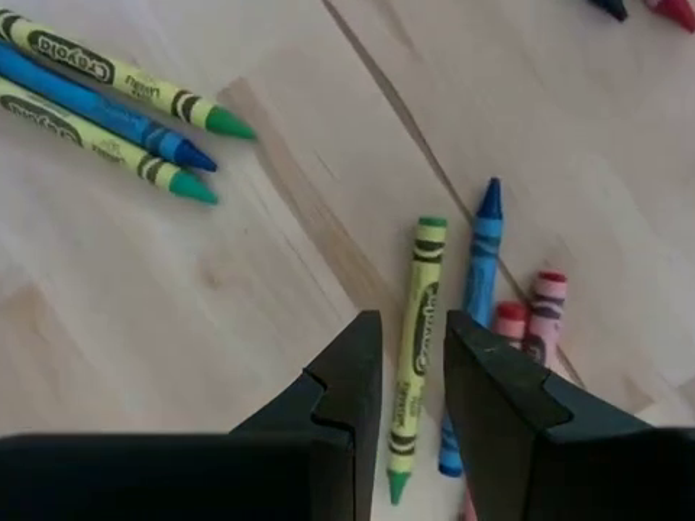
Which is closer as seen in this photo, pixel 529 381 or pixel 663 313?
pixel 529 381

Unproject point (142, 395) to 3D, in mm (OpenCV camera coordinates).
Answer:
(-68, 45, 162)

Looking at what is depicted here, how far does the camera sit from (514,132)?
13.6 centimetres

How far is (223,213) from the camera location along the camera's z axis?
0.151 m

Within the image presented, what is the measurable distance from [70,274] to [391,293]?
10.7 centimetres

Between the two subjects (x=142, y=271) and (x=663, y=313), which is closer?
(x=663, y=313)

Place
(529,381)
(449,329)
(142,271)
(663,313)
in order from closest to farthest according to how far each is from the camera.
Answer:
(529,381) < (449,329) < (663,313) < (142,271)

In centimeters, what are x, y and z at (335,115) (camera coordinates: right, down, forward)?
(-0.3, -4.4, 14.3)

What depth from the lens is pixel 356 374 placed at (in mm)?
74

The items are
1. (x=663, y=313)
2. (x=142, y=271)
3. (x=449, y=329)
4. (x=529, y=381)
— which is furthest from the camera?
(x=142, y=271)

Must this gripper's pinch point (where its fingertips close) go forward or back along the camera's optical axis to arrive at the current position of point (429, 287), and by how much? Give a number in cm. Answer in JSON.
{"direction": "forward", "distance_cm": 3.2}

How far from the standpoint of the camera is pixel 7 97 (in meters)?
0.150

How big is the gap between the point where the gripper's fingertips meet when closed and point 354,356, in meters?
0.032

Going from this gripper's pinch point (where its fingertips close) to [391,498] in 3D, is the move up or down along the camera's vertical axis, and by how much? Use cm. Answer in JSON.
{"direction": "down", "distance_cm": 5.9}

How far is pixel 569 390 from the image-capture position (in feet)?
0.223

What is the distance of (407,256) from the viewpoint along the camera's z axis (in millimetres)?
145

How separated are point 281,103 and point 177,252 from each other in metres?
0.058

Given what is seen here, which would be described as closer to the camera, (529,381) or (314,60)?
(529,381)

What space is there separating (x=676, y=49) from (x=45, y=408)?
23.0 cm

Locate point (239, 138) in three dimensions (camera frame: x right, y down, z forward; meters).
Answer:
(-0.033, -0.038, 0.148)

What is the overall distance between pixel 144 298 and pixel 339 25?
106 mm

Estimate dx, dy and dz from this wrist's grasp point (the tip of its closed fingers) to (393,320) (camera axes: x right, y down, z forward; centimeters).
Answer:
(-0.3, 0.1, 3.9)

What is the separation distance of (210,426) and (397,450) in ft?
0.206

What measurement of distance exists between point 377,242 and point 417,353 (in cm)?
3.6

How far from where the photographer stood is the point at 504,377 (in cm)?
7.3

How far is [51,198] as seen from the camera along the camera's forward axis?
15.9 centimetres

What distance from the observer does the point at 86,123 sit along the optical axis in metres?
0.148
